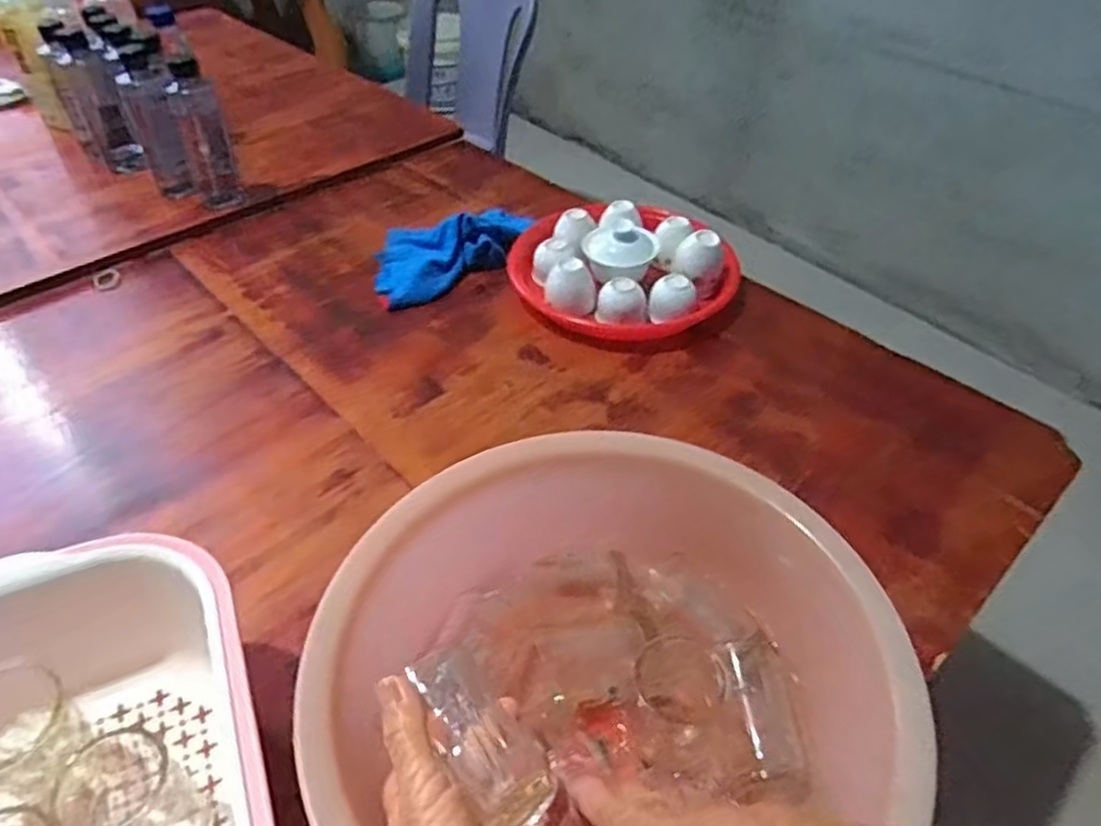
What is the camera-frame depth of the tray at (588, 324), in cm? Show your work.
Edge pixels: (510, 283), (740, 264)
Physical size across the view ≈ 25.6 cm
Apparent size = √((740 - 510)² + (283 - 264)²) = 231 px
Focal length ≈ 730 px
Distance = focal length · physical size / apparent size = 730 · 25.6 / 231 = 80.9 cm
